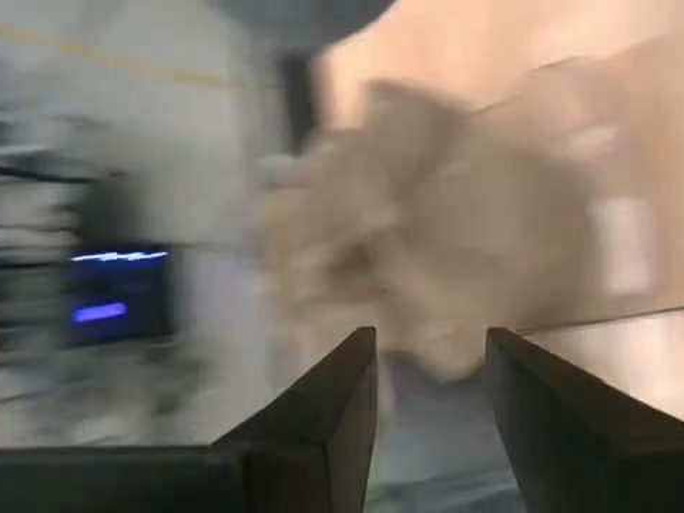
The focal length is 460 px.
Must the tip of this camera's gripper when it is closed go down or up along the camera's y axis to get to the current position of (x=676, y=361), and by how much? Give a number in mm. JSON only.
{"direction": "down", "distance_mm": 59}

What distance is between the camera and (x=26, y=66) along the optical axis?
394.3 cm

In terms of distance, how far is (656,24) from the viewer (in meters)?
0.33

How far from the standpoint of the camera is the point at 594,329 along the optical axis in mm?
362

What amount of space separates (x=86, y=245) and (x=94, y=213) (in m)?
0.64

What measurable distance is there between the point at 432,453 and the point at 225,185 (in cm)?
205.8

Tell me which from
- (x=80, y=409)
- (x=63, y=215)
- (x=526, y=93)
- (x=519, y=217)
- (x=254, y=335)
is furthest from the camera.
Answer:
(x=63, y=215)

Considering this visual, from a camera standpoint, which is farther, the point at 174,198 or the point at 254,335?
the point at 174,198

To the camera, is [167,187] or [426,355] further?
[167,187]

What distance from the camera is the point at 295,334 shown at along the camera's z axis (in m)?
0.35

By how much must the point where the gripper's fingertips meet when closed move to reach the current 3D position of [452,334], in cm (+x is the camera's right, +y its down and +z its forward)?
(4.4, 2.5, 15.3)

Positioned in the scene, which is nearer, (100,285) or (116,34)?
(100,285)

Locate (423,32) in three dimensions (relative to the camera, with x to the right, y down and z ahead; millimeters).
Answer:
(86, -235, 477)

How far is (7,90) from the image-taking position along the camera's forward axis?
12.732 ft

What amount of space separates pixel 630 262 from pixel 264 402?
6.131ft

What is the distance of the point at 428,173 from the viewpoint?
0.30 meters

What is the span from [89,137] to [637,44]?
3.62 meters

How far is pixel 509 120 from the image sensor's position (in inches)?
16.23

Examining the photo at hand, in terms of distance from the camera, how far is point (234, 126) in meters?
2.18

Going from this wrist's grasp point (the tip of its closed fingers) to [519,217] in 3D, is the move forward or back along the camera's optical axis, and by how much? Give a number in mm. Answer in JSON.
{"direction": "forward", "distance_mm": 165}

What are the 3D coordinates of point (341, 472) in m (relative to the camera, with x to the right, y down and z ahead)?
(0.000, 0.031, 0.066)

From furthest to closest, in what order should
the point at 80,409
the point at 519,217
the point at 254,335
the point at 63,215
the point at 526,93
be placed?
the point at 63,215 > the point at 80,409 > the point at 254,335 > the point at 526,93 > the point at 519,217

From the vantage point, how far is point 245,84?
212.8cm

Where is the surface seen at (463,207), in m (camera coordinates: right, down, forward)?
(0.077, -0.031, 0.286)

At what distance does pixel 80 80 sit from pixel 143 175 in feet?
3.93

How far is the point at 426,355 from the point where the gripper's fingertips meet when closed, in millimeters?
193

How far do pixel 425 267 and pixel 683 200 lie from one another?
22.2cm
